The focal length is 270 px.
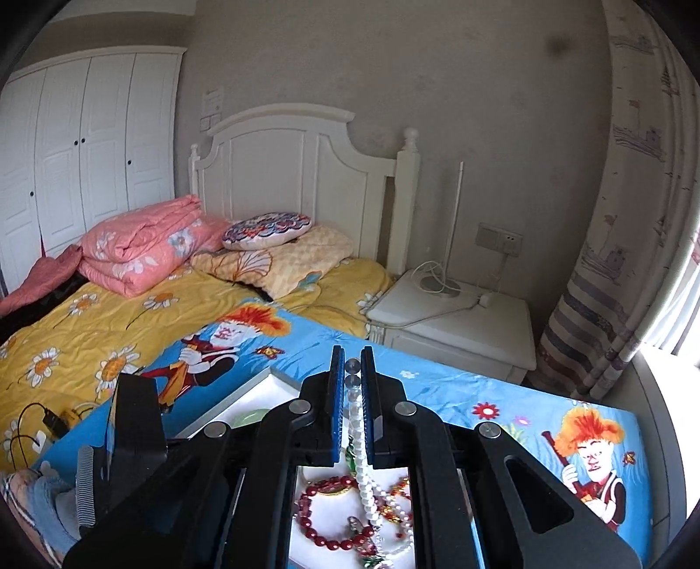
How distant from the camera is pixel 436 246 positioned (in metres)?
1.02

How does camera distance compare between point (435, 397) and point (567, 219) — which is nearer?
point (435, 397)

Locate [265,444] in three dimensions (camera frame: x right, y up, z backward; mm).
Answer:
(-22, -40, -58)

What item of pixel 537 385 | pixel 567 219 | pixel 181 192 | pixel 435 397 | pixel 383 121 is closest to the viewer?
pixel 435 397

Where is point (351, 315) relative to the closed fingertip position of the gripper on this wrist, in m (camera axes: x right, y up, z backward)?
(-0.004, -0.042, -0.673)

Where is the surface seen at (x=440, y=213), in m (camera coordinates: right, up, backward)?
(0.337, 0.288, -0.961)

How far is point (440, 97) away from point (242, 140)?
3.361 ft

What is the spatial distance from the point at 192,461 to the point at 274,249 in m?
0.94

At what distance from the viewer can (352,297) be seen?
0.87m

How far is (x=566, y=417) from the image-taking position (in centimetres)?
27.5

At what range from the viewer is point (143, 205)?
1.58 m

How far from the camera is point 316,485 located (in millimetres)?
205

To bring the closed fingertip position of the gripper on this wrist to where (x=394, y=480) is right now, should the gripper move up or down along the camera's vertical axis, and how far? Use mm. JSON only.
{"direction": "down", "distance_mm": 160}

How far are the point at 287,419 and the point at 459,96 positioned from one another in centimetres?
107.8

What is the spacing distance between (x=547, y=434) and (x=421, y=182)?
919 mm

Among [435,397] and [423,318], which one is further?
[423,318]

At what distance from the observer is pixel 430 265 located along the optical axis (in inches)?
39.15

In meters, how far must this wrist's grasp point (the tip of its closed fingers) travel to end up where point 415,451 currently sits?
0.07

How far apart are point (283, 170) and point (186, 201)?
48.8 centimetres

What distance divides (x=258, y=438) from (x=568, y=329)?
2.678 ft

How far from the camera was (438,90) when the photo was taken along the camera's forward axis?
763 mm

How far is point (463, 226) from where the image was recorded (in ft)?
3.07

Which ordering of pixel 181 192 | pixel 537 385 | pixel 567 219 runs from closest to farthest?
pixel 537 385 → pixel 567 219 → pixel 181 192

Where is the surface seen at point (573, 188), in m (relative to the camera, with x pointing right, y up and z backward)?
(0.787, 0.357, -0.668)

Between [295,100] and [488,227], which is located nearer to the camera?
[488,227]

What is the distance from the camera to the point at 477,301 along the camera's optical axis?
87.1cm

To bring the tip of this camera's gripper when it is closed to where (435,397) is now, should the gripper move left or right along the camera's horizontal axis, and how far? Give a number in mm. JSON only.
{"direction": "right", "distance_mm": 112}
